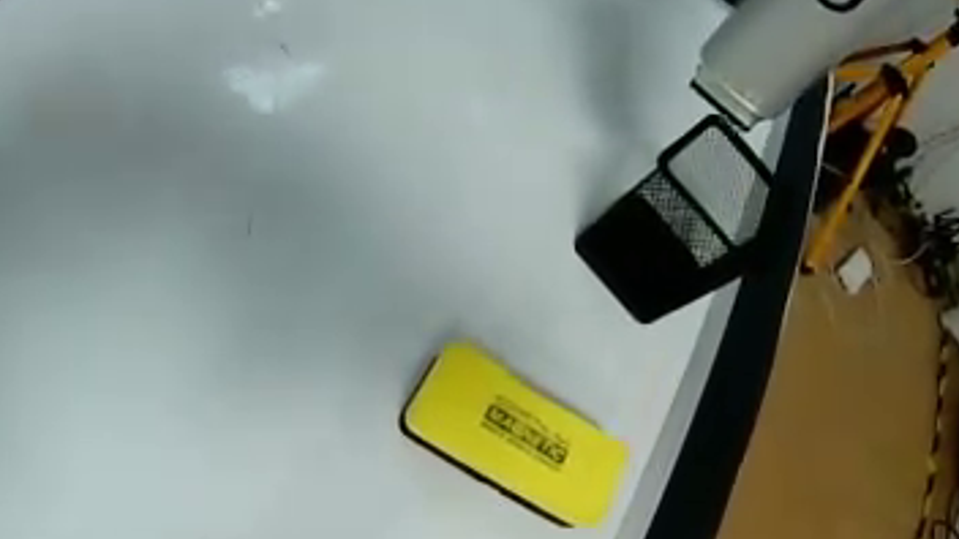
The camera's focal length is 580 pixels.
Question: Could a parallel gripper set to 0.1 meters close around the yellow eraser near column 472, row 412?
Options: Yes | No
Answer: Yes

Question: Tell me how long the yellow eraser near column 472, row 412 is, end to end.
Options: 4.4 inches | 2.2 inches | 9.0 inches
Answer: 4.4 inches

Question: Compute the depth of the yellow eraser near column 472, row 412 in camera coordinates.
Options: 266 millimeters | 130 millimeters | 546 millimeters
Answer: 266 millimeters

